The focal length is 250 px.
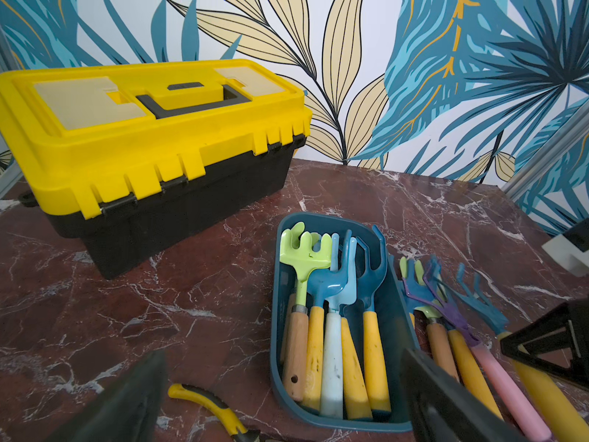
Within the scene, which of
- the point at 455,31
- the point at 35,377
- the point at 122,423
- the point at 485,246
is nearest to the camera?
the point at 122,423

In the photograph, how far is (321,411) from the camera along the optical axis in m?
0.249

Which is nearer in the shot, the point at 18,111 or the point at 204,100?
the point at 18,111

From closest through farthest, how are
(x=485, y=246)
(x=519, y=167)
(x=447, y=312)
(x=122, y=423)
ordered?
(x=122, y=423)
(x=447, y=312)
(x=485, y=246)
(x=519, y=167)

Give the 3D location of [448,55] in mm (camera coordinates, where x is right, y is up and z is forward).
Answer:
(307, 311, 510)

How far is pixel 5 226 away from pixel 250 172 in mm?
333

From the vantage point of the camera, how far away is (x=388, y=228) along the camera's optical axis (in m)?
0.511

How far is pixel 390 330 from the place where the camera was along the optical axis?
319mm

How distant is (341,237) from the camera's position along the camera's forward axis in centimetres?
40.2

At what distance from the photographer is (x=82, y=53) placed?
40.3 centimetres

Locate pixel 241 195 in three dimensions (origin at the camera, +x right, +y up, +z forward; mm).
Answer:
(-89, 40, 407)

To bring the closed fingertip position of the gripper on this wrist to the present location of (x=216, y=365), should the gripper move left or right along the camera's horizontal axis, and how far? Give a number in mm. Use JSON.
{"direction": "left", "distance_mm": 83}

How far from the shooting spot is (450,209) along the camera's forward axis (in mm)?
620

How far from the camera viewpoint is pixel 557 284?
0.528 m

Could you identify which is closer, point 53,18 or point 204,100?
point 204,100

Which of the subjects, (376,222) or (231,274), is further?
(376,222)

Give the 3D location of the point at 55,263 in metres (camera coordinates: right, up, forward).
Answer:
(-0.302, -0.050, 0.297)

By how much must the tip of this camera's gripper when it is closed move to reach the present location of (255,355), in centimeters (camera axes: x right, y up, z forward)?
(-4.2, -9.8, 19.4)

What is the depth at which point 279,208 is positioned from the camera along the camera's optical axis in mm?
469

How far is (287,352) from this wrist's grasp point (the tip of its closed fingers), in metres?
0.181

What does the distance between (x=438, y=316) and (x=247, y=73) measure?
0.454m

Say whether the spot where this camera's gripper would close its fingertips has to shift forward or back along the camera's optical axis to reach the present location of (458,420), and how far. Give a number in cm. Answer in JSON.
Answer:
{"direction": "back", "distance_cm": 2.7}

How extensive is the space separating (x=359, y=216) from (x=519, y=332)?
0.290 m

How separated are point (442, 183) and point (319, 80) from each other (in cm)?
44.2

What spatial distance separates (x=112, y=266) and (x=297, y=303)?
22.4 centimetres

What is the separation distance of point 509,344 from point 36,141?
46.9 centimetres

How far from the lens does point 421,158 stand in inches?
26.29
